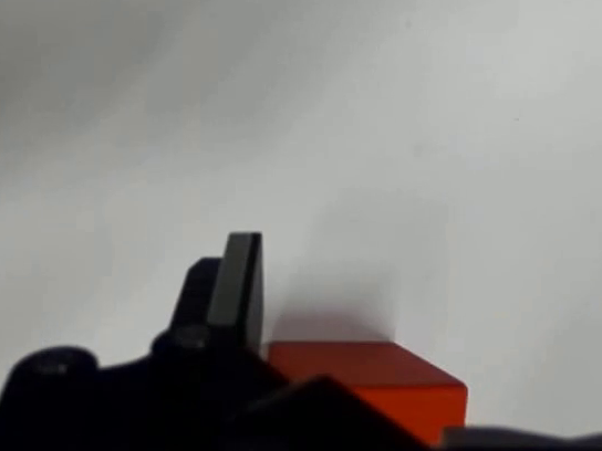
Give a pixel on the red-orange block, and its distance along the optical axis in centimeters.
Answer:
(406,388), 25.1 centimeters

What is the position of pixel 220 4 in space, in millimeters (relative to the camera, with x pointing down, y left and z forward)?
(-70, 26, 254)

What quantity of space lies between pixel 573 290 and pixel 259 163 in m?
0.141

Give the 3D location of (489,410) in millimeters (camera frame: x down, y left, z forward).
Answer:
(71, -72, 314)

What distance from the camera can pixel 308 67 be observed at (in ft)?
0.879

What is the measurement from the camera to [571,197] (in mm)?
314

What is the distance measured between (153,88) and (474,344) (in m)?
0.152

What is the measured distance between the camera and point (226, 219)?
0.266m

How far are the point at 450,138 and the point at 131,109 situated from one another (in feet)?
0.376

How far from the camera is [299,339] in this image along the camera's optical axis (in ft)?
0.925

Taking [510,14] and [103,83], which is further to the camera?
[510,14]

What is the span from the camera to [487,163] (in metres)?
0.298

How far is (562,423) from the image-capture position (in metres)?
0.328

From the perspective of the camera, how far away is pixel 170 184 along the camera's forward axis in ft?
0.846

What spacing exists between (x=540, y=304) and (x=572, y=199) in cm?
4.3

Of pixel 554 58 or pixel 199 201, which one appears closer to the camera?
pixel 199 201

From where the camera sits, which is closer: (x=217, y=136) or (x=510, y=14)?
(x=217, y=136)

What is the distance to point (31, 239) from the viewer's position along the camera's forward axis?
246mm
